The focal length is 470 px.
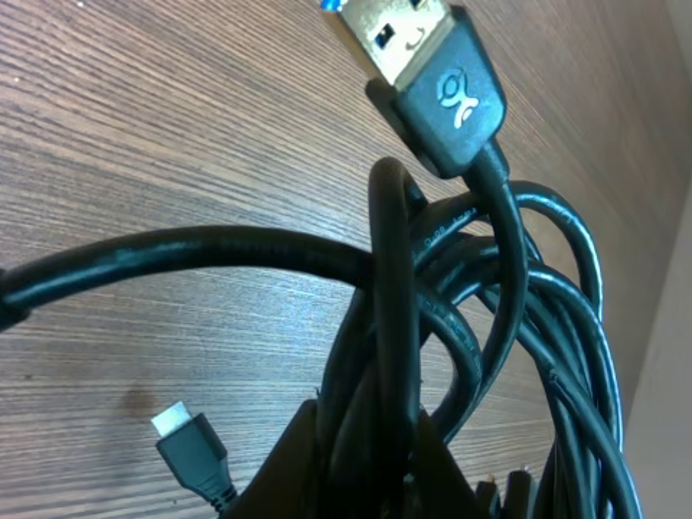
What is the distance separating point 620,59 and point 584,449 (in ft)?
1.617

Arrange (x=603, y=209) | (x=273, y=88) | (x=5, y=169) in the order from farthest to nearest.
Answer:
(x=603, y=209)
(x=273, y=88)
(x=5, y=169)

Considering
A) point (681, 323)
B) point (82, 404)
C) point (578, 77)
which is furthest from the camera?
point (681, 323)

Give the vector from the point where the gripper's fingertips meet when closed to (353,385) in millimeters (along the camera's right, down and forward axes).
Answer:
(-1, -12, -14)

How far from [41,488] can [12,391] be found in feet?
0.134

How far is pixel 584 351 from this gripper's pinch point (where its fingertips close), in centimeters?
6.6

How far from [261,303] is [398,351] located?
0.162 metres

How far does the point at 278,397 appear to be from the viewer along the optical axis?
0.245 m

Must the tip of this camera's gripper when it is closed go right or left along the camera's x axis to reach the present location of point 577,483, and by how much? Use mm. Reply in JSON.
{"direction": "right", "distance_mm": 56}

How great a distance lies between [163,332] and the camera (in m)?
0.197

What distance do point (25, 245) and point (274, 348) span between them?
0.385ft

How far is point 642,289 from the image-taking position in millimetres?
681

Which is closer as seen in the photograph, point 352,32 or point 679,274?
point 352,32

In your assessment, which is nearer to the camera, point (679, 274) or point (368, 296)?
point (368, 296)

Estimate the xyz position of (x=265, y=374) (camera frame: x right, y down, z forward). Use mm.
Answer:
(-40, 58, 237)

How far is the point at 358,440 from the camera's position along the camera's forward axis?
7.3 cm

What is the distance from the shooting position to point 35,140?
15.6 cm

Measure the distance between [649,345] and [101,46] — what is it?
88.2cm

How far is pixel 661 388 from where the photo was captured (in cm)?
74.9

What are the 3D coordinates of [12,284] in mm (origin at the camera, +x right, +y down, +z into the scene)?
(-55, 4, 78)

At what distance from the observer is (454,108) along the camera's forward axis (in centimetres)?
8.1

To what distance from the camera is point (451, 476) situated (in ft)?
0.202

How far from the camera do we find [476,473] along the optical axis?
16.44 inches

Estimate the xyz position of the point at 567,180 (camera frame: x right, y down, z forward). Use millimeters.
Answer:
(211, -75, 436)

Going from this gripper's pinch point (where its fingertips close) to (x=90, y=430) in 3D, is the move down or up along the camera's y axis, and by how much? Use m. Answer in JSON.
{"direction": "down", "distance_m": 0.033}

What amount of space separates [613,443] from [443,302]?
0.069 meters

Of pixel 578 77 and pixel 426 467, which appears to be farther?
pixel 578 77
